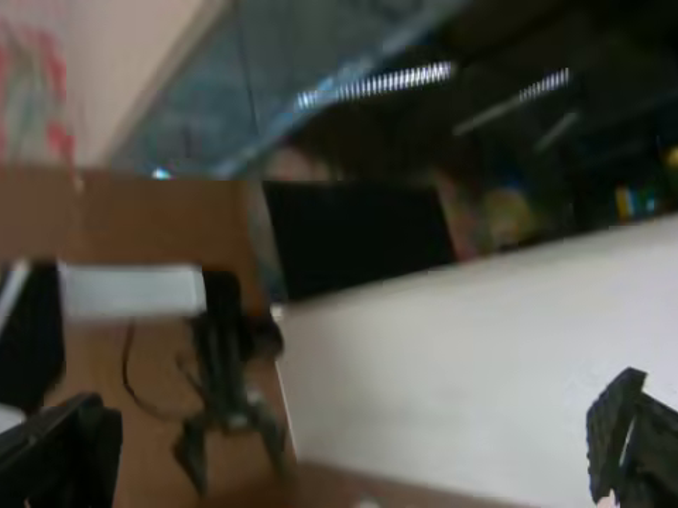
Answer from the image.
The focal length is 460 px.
[INFO] camera depth of the wall seen at (352, 452): 0.92 m
[INFO] the spot at pixel (305, 150) distance from lens: 2.61 m
[INFO] estimated 3D distance, the spot at pixel (307, 83) to the wall seen at (352, 452): 1.71 m
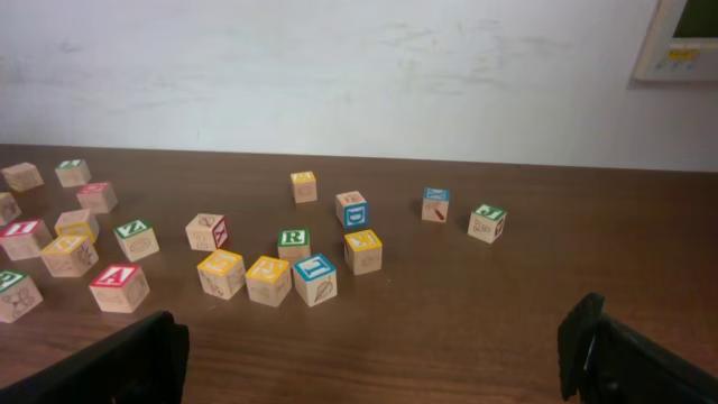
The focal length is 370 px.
[INFO] camera depth of the white wall seen at (359, 77): 0.59 m
[INFO] the spot at pixel (459, 130) distance from lens: 0.61 m
[INFO] estimated 3D distance, the spot at pixel (459, 130) to the white wall seen at (359, 77): 0.19 m
